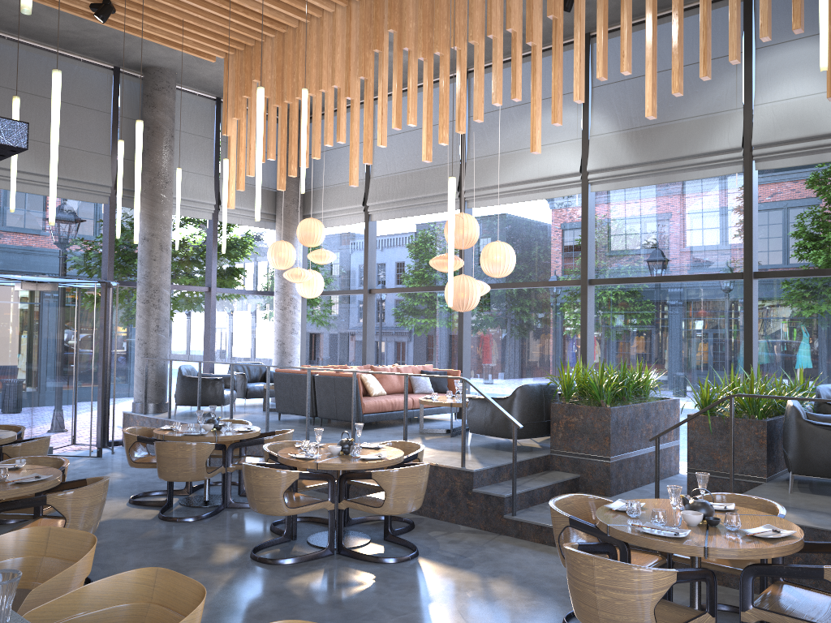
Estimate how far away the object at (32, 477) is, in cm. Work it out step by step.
Edges: (7, 482), (52, 475)
Actual size ≈ 31.0 cm
Size in pixels = sqrt((52 - 7)^2 + (482 - 475)^2) = 46 px
Focal length ≈ 720 px
Distance from the camera = focal length * actual size / size in pixels = 720 * 31.0 / 46 = 485.2 cm
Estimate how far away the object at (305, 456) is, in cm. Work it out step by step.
Edges: (288, 455), (321, 457)
Actual size ≈ 27.6 cm
Size in pixels = sqrt((321 - 288)^2 + (457 - 455)^2) = 33 px
Distance from the camera = focal length * actual size / size in pixels = 720 * 27.6 / 33 = 602.2 cm
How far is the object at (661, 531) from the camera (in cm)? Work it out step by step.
Edges: (632, 524), (690, 532)
Actual size ≈ 30.8 cm
Size in pixels = sqrt((690 - 632)^2 + (532 - 524)^2) = 59 px
Distance from the camera = focal length * actual size / size in pixels = 720 * 30.8 / 59 = 375.9 cm
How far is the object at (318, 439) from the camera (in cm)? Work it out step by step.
Edges: (322, 427), (318, 453)
Actual size ≈ 22.6 cm
Size in pixels = sqrt((322 - 318)^2 + (453 - 427)^2) = 26 px
Distance from the camera = focal length * actual size / size in pixels = 720 * 22.6 / 26 = 625.8 cm
